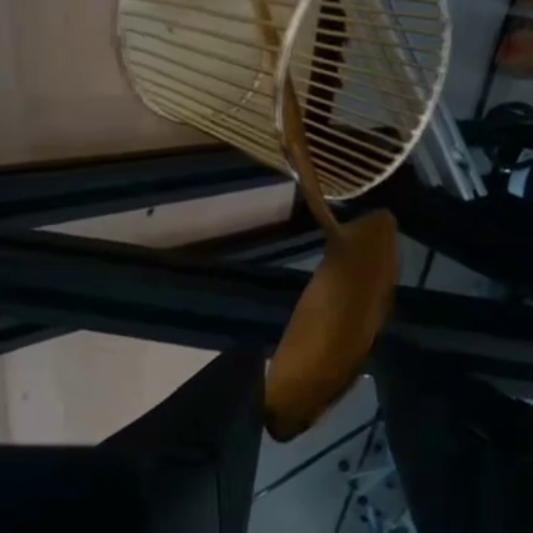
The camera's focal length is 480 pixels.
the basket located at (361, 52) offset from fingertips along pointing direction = 171 millimetres
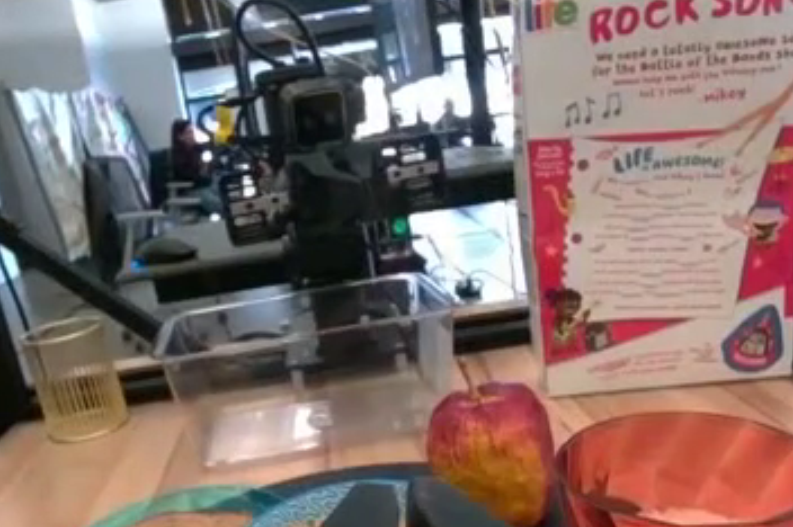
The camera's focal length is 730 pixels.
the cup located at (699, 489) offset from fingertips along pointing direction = 158 millimetres
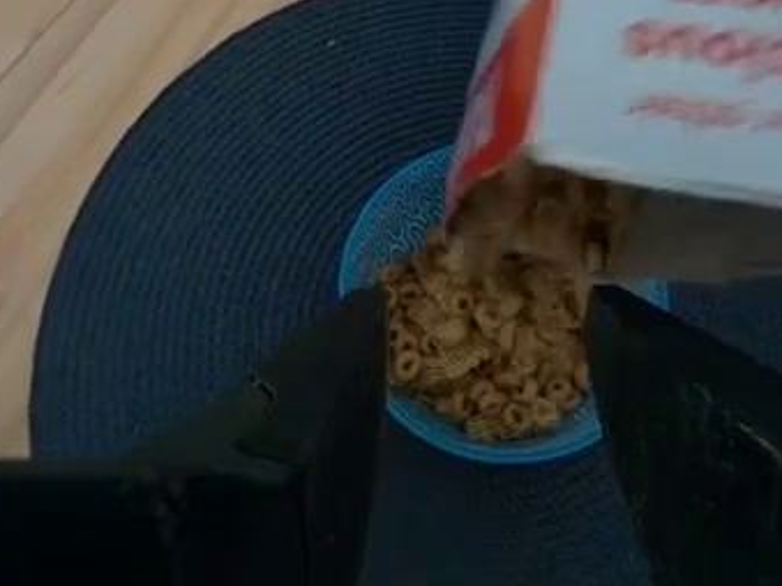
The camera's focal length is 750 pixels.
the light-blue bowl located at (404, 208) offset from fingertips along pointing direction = 172 millimetres
